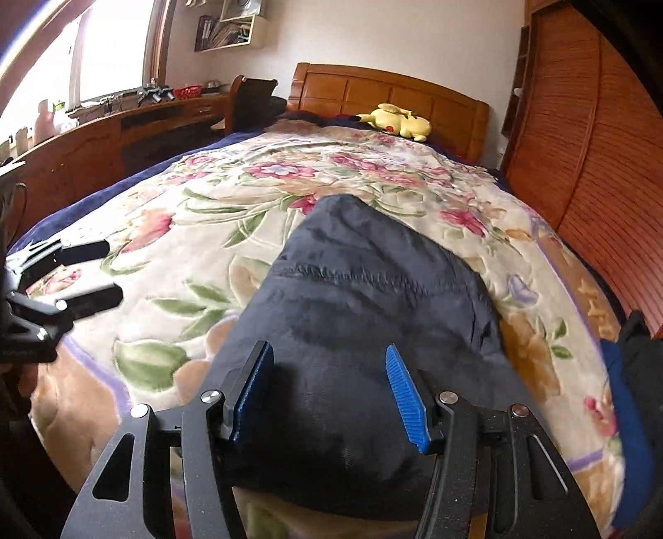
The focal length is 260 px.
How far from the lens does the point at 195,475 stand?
4.2 centimetres

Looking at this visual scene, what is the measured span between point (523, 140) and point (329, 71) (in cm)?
140.3

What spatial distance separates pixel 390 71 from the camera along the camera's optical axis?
133.3 centimetres

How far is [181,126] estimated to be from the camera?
3.741 feet

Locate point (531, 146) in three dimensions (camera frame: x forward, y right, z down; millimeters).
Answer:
(945, 1118, -758)

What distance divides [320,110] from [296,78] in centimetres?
35.7

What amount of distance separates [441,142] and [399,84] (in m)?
0.518

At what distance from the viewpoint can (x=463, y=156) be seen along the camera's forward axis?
1.468m

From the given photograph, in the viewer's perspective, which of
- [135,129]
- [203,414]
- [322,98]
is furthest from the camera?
[322,98]

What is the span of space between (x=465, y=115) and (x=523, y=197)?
30.65 inches

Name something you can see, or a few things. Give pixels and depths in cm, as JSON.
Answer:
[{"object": "wooden desk", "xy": [137, 120], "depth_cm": 86.4}]

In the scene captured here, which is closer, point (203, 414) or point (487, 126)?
point (203, 414)

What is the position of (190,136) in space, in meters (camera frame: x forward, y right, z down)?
(1.242, -0.872, -0.912)

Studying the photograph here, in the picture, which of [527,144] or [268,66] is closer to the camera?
[527,144]

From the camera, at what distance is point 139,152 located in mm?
926

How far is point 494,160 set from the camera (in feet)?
4.850

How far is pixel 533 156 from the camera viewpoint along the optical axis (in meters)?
0.928

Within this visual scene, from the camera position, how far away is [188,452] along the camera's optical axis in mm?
48
